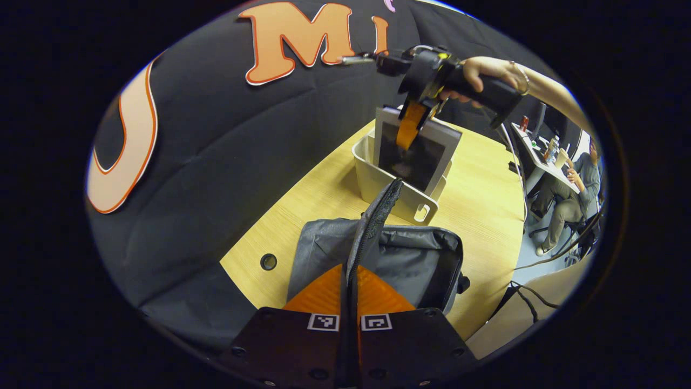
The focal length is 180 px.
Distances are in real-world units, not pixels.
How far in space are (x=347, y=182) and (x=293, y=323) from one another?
21.58 inches

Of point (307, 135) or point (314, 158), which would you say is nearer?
point (307, 135)

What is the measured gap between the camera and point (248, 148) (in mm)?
347

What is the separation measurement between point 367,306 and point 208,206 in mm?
424

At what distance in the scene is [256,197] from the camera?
1.538 feet

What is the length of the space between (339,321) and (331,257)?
346mm

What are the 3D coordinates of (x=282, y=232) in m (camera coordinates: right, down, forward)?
(-0.191, 0.122, 0.498)

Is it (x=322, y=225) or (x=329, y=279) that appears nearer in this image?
(x=329, y=279)

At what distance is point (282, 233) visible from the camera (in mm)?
494

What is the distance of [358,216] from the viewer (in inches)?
19.84

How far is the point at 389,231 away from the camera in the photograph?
39.8 cm

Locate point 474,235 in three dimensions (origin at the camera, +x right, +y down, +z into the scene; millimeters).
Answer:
(382, 129, 390)

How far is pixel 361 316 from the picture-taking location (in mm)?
67

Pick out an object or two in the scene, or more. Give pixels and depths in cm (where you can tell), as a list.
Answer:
- person (577, 189)
- book (426, 162)
- white bookshelf bin (372, 178): 41.1 cm
- table (486, 178): 49.6 cm
- grey schoolbag (415, 260): 37.1 cm

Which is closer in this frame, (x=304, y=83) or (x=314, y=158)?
(x=304, y=83)

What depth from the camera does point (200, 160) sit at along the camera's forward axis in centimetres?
25.0

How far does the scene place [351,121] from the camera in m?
0.654

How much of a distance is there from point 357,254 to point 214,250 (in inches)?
20.28
